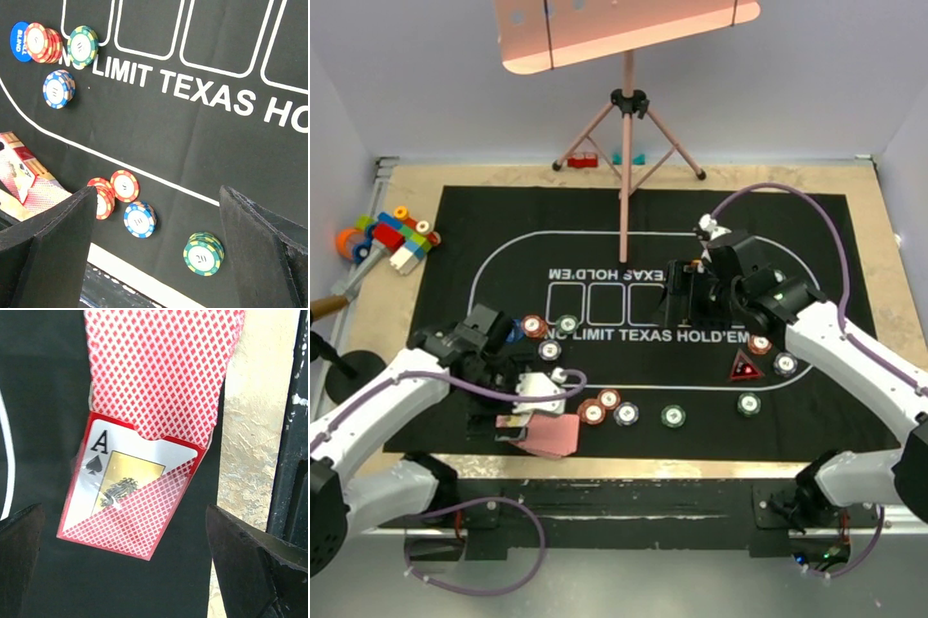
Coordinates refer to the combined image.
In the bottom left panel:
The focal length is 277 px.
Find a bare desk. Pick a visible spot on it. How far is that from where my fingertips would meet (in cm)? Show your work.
Where the fingertips would meet: pixel (124, 511), depth ~ 14.8 cm
Bare desk: pixel (248, 438), depth ~ 17.1 cm
Forward = object depth - fingertip depth = 17.1 - 14.8 = 2.3 cm
Right of the fingertips ~ 7.6 cm
Down from the fingertips ~ -4.1 cm
Distance = sqrt(forward**2 + right**2 + down**2) = sqrt(2.3**2 + 7.6**2 + (-4.1)**2) = 8.9 cm
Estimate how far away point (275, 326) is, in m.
0.141
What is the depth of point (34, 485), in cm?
18.5
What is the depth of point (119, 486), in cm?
16.1
